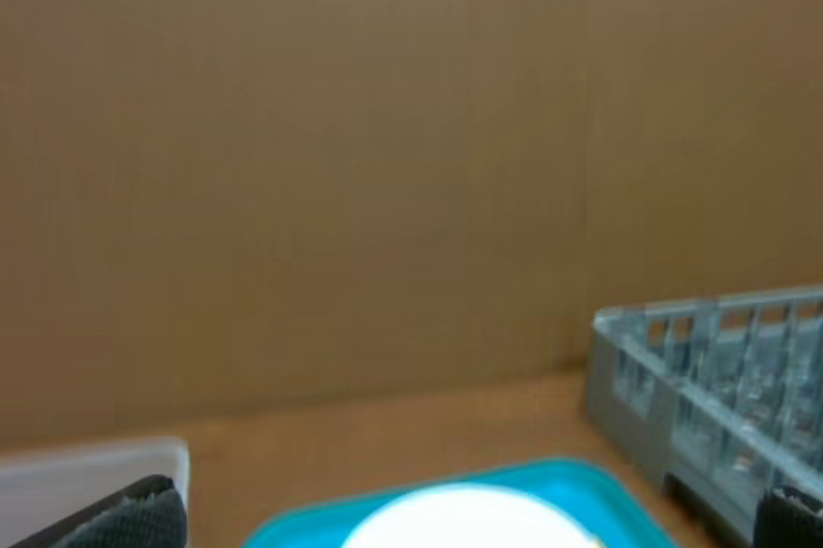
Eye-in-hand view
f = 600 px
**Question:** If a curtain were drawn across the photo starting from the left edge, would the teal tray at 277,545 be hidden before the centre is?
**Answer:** yes

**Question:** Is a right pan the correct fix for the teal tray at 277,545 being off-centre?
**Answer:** no

